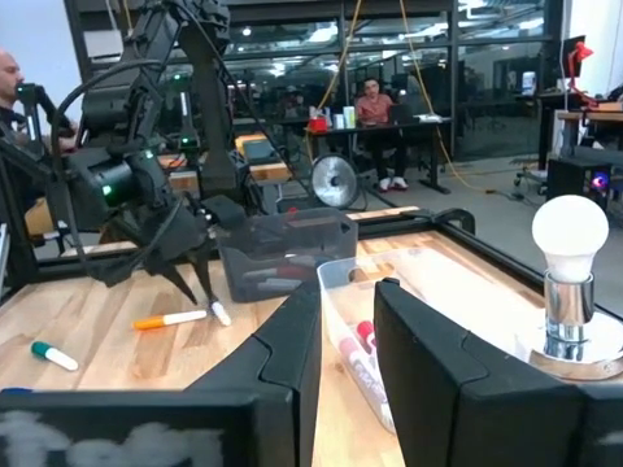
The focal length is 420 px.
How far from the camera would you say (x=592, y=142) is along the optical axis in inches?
128.31

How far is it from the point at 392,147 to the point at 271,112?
1175 mm

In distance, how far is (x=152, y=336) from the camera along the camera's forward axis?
0.506m

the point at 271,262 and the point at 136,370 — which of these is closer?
the point at 136,370

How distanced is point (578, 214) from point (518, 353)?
0.482 feet

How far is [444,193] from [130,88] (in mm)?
4067

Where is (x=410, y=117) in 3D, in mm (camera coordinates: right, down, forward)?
(878, -1025, 3708)

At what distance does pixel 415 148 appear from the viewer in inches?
170.36

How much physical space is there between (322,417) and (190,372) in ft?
0.500

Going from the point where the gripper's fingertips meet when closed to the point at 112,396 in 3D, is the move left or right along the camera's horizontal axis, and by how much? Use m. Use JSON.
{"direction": "left", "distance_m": 0.028}

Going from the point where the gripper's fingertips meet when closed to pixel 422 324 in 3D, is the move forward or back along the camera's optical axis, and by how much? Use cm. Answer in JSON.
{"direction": "back", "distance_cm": 3.0}

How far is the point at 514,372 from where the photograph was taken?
0.062 m

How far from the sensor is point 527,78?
13.636ft

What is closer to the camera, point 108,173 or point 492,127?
point 108,173

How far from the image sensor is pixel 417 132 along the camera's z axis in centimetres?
401.5

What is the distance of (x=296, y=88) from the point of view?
389.7 cm

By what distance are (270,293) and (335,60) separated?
3.700 meters

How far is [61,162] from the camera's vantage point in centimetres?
41.5

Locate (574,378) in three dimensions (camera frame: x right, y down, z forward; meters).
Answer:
(0.227, 0.125, 0.361)

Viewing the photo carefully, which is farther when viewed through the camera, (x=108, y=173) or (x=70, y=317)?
(x=70, y=317)

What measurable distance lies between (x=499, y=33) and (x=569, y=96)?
3.658 ft

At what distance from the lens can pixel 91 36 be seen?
3.540 metres

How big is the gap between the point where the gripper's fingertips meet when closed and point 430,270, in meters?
0.544

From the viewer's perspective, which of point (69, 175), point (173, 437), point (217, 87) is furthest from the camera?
point (217, 87)

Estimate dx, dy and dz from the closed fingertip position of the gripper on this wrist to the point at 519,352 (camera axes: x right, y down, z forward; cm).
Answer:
(19.2, 9.9, 30.1)

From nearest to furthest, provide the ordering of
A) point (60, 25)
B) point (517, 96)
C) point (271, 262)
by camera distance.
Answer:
point (271, 262), point (60, 25), point (517, 96)

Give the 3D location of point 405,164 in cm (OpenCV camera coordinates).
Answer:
(92.4, -68.1, 412.9)
